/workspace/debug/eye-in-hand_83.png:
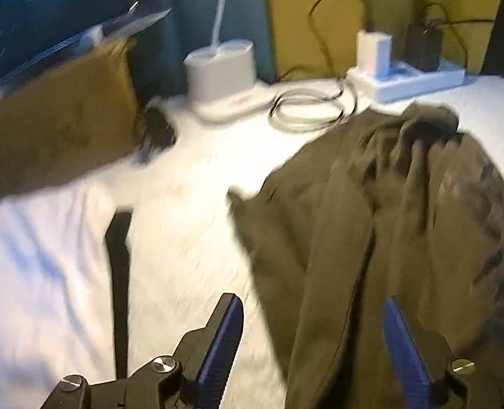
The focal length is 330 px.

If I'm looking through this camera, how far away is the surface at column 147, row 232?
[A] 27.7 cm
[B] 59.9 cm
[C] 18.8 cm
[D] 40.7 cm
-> [A] 27.7 cm
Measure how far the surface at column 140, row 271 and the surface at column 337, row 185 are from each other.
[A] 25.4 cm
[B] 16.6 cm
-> [B] 16.6 cm
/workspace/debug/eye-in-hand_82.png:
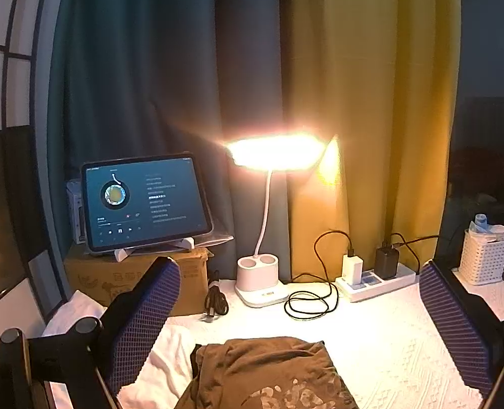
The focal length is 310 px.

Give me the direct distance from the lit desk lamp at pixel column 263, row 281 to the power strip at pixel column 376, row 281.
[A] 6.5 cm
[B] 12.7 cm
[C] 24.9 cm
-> [C] 24.9 cm
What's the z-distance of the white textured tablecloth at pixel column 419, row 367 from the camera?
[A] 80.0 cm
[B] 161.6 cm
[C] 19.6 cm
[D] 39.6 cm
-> [D] 39.6 cm
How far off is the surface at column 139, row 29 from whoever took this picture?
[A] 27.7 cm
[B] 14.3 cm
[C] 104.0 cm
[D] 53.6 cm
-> [D] 53.6 cm
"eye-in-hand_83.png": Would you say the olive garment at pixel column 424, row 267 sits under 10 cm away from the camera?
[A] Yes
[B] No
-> [B] No
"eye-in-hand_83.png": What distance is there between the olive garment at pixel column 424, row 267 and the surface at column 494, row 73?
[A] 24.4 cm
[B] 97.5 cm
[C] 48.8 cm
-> [C] 48.8 cm
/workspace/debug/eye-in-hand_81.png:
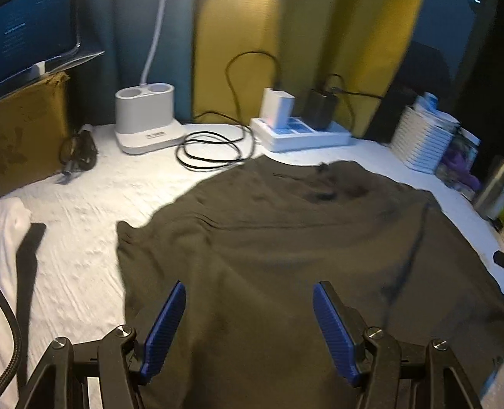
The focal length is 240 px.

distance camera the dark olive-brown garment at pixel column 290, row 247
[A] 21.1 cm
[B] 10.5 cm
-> [A] 21.1 cm
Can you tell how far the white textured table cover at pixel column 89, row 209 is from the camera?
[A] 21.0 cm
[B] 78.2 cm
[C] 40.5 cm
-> [A] 21.0 cm
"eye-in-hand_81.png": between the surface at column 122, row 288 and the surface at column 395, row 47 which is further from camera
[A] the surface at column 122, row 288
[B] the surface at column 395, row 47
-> [B] the surface at column 395, row 47
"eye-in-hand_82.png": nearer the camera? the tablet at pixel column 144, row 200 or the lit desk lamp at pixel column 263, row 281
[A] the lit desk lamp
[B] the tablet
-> [B] the tablet
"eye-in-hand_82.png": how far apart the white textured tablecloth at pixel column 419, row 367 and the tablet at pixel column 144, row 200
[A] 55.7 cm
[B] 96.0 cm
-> [A] 55.7 cm
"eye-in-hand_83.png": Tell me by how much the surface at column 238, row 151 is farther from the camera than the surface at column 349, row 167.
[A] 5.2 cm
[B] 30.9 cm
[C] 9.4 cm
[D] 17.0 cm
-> [C] 9.4 cm
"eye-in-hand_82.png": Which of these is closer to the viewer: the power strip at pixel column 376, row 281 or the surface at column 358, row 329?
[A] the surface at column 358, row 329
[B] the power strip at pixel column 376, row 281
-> [A] the surface at column 358, row 329
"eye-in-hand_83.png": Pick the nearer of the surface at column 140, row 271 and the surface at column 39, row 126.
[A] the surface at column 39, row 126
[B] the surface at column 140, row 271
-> [B] the surface at column 140, row 271
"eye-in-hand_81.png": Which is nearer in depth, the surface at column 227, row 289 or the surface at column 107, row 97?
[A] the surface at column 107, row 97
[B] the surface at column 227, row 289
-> [B] the surface at column 227, row 289
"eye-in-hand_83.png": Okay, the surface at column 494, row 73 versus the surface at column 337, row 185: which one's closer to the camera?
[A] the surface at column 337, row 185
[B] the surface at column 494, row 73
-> [A] the surface at column 337, row 185
